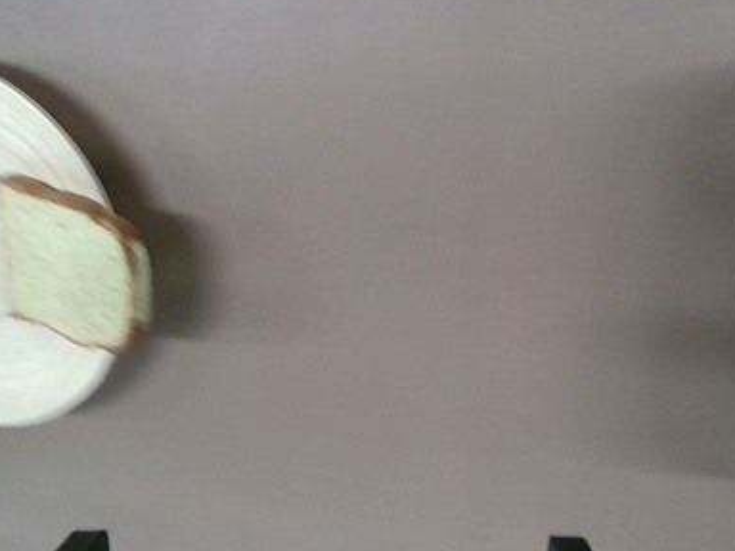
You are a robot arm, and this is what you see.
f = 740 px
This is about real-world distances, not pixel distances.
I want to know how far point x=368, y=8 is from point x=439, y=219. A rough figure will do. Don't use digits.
six inches
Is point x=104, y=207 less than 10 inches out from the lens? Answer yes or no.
no
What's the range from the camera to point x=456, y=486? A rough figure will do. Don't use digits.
twenty-three inches
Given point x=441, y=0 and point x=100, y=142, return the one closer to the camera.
point x=441, y=0
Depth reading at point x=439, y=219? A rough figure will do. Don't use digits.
twenty inches
